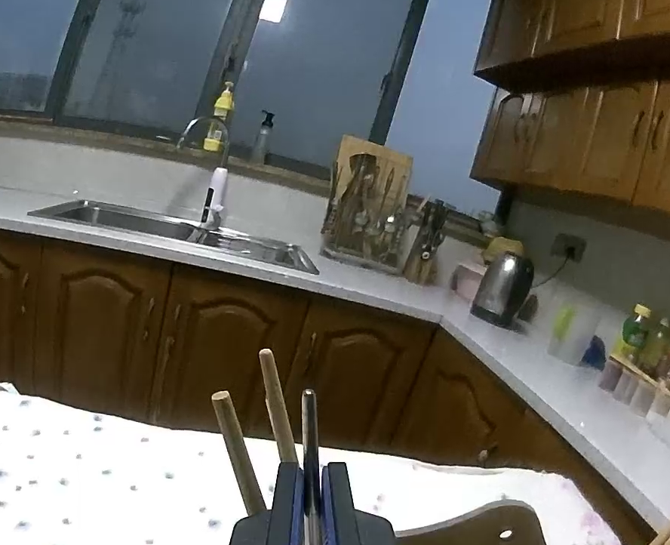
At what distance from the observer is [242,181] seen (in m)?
1.586

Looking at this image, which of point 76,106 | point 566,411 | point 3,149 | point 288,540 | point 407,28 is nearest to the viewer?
point 288,540

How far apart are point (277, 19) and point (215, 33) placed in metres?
0.251

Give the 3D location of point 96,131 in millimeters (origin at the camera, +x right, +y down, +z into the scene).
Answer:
(-845, -547, 1479)

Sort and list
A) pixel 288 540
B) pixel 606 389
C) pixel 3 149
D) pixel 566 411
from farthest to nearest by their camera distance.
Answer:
pixel 3 149 > pixel 606 389 > pixel 566 411 > pixel 288 540

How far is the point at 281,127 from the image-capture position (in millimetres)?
1764

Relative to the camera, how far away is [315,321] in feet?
3.867

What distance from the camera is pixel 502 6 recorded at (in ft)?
5.291

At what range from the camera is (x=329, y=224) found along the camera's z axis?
1.507 meters

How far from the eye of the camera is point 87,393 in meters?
1.076

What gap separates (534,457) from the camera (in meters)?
0.748

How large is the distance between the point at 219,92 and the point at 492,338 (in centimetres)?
132.5

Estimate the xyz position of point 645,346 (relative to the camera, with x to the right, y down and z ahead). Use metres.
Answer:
(0.866, 0.161, 1.073)

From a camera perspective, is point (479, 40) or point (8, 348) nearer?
point (8, 348)

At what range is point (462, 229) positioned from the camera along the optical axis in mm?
1857

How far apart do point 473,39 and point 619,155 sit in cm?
106.7

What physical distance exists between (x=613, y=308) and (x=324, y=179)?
45.04 inches

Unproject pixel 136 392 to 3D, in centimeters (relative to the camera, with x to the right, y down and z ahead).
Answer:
(-51.9, 29.9, 110.7)

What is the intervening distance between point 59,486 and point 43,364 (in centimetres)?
94.2

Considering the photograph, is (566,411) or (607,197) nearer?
(566,411)

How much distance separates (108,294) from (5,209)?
16.59 inches

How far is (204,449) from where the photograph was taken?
382 millimetres

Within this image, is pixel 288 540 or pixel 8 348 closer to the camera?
pixel 288 540
